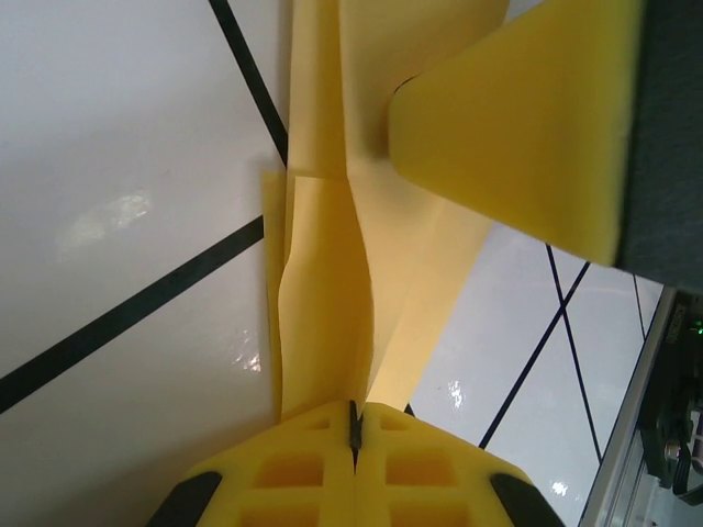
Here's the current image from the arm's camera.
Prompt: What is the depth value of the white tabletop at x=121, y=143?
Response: 67 mm from the camera.

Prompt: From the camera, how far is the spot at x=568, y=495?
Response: Its depth is about 193 mm.

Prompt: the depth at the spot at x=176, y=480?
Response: Somewhere near 73 mm.

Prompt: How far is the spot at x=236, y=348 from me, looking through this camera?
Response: The spot at x=236, y=348 sits about 81 mm away.

